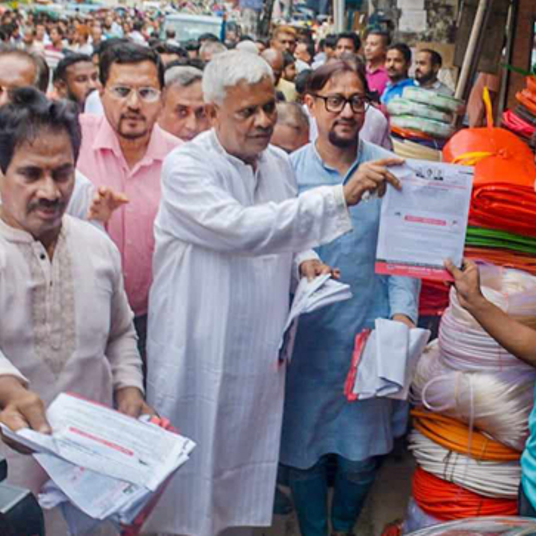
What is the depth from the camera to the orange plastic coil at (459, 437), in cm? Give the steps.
Edge pixels: (411, 409), (516, 461)
Real span parallel to the image plane ≈ 43.6 cm
Apparent span = √((516 - 411)² + (461 - 409)²) = 117 px
Focal length ≈ 810 px
Depth = focal length · real span / apparent span = 810 · 43.6 / 117 = 301.8 cm
